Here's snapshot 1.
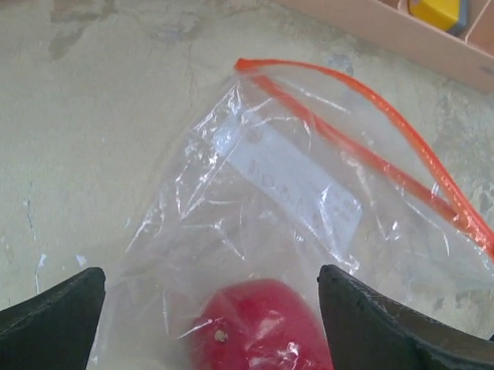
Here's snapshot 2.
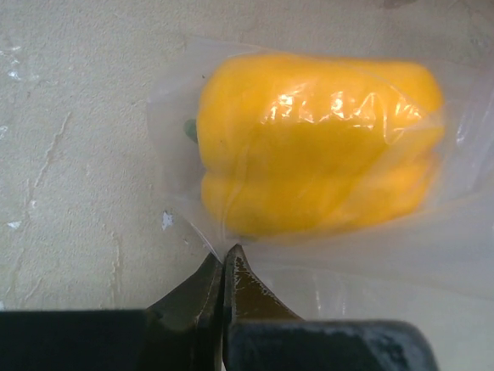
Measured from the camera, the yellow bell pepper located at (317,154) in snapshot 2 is twelve centimetres away.
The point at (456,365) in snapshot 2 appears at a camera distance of twenty-one centimetres.
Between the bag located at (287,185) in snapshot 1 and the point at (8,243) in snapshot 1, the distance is twenty centimetres.
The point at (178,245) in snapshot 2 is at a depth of sixteen centimetres.
